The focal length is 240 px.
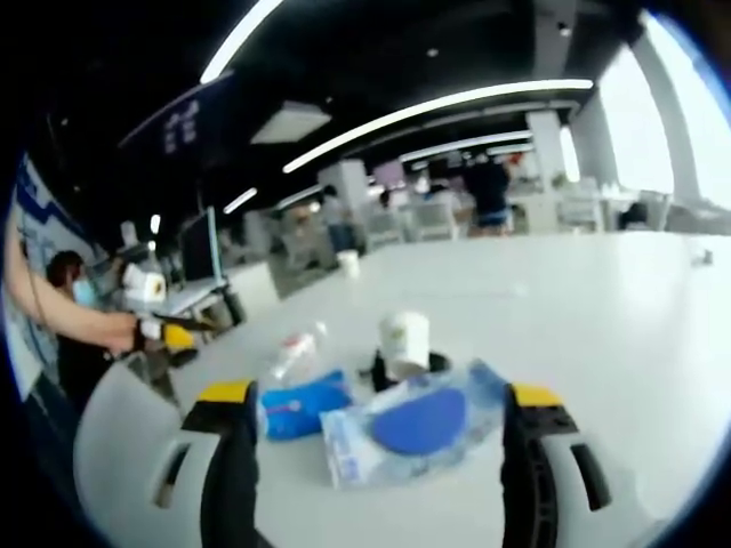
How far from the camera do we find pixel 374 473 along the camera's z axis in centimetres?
18.0

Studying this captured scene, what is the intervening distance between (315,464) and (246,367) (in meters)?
0.310

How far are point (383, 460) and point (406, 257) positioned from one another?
87.5 centimetres

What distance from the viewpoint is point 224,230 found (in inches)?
160.90

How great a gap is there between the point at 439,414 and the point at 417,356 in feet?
0.285

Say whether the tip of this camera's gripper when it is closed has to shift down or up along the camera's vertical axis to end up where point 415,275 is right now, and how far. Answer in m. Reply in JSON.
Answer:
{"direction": "up", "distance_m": 0.064}

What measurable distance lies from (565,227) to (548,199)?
417mm

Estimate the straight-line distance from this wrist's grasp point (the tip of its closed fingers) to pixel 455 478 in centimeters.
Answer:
15.0

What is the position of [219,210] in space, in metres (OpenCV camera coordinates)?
(-3.189, -1.378, 4.030)

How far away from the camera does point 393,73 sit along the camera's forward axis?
7.522 feet

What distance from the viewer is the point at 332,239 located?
12.578 ft

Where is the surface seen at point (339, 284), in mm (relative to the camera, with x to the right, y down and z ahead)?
(-133, 22, 853)

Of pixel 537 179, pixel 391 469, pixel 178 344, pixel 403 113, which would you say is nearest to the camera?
pixel 391 469

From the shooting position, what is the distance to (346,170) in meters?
4.679

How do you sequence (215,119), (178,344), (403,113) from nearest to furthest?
(178,344), (215,119), (403,113)

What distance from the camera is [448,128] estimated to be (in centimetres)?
461.3

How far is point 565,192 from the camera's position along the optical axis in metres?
2.169

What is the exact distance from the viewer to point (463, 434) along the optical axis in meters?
0.198

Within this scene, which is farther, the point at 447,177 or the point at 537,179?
the point at 537,179

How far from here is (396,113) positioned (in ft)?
11.055

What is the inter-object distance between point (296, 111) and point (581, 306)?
11.033 ft

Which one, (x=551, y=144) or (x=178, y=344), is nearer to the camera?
(x=178, y=344)

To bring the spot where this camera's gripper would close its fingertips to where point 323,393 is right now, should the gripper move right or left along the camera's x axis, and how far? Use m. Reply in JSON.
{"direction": "left", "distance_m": 0.085}

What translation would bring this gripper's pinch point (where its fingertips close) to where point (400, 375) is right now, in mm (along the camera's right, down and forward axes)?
(19, 74, 179)

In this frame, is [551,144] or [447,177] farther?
[551,144]

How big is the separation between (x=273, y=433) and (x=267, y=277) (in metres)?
2.124

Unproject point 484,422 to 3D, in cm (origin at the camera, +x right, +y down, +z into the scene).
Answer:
(11.1, 14.9, 20.0)
